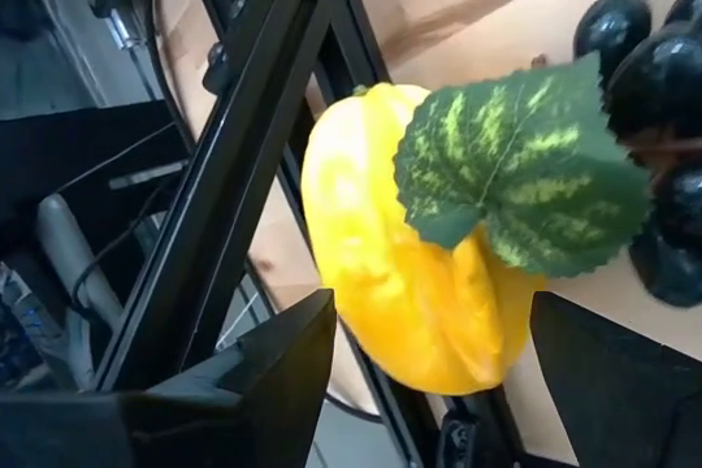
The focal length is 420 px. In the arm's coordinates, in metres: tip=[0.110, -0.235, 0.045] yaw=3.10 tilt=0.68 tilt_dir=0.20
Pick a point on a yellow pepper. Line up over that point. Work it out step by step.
Yellow pepper: at (407, 260)
Spot straight below the gripper: (441, 310)
Error right in the image ≈ -0.010 m
Error up in the image ≈ 0.013 m
Image right, in the arm's axes = (cos(yaw), sin(yaw)) = (cos(3.10), sin(3.10)) = (-0.999, 0.042)
Image up, in the arm's axes = (-sin(yaw), cos(yaw)) = (-0.042, -0.999)
Move = error right * image right + error up * image up = -0.010 * (-0.999, 0.042) + 0.013 * (-0.042, -0.999) = (0.009, -0.013) m
Target = tip + move = (0.110, -0.235) + (0.009, -0.013) = (0.119, -0.248) m
Distance to move = sqrt(0.009^2 + (-0.013)^2) = 0.016 m
Already lined up (within 0.02 m)? 0.016 < 0.02, so yes
